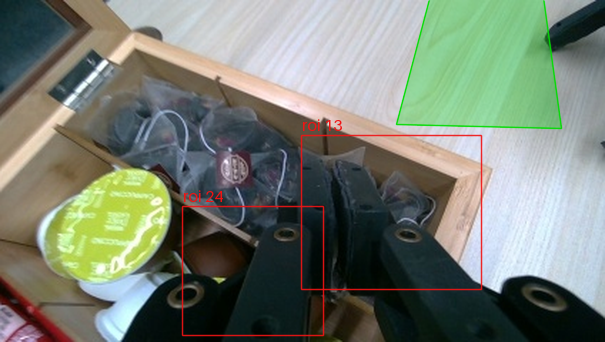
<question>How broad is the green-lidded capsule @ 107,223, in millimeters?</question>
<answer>58</answer>
